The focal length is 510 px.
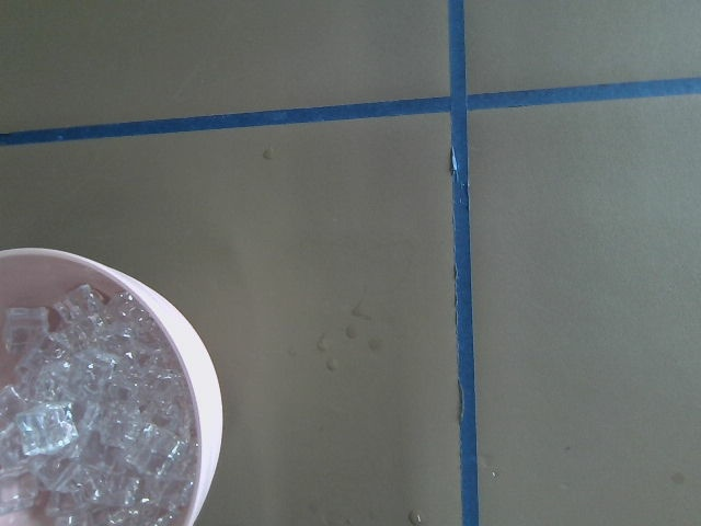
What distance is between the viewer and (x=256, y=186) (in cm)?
35.2

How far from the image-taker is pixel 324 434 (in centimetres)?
33.9

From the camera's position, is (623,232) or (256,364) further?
(256,364)

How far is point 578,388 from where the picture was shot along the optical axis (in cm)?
31.7

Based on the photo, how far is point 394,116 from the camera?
1.113 ft

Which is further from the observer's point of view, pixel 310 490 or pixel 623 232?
pixel 310 490

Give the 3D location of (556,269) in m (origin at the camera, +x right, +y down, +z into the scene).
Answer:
(0.130, 0.005, 0.321)

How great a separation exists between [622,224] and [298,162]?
21.3 centimetres

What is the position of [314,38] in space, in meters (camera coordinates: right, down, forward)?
(-0.025, -0.153, 0.349)

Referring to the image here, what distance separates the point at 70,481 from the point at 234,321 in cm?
13.8

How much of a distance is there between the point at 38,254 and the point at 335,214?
0.572 ft

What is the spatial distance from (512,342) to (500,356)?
1.2 centimetres

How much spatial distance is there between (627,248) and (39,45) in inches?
17.35

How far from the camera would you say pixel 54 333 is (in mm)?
327

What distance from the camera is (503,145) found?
328 millimetres

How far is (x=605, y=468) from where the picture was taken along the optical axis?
313 millimetres

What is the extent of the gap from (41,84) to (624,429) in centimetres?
47.2

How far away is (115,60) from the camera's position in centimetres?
37.1

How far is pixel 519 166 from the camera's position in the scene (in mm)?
326

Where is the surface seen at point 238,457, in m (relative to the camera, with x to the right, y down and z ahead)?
(-0.078, 0.135, 0.347)
